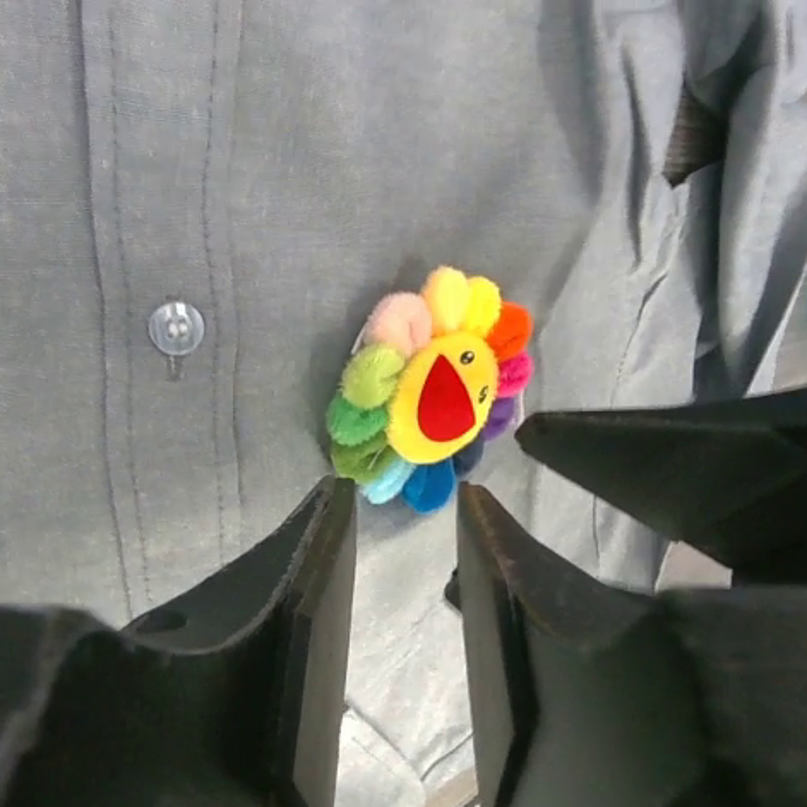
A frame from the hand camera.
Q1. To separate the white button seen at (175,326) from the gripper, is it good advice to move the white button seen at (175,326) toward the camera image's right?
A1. No

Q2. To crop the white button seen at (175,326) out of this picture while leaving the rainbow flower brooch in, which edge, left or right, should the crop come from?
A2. Left

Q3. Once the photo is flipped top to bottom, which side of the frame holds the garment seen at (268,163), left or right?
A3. Left

